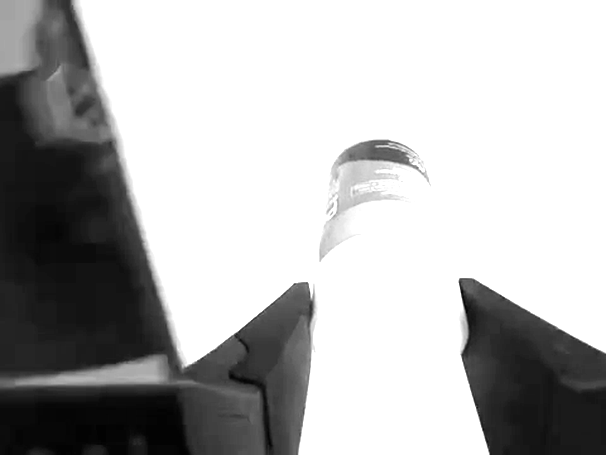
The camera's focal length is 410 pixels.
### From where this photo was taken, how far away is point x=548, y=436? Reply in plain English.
Maybe 5.8 centimeters.

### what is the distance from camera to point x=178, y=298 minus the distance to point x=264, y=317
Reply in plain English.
By about 26.5 centimeters.

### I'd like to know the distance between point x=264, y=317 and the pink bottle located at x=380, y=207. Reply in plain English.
Around 4.0 centimeters, point to point.

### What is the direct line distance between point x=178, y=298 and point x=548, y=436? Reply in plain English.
Approximately 32.3 centimeters.

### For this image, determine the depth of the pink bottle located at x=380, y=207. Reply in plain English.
Roughly 10.1 centimeters.

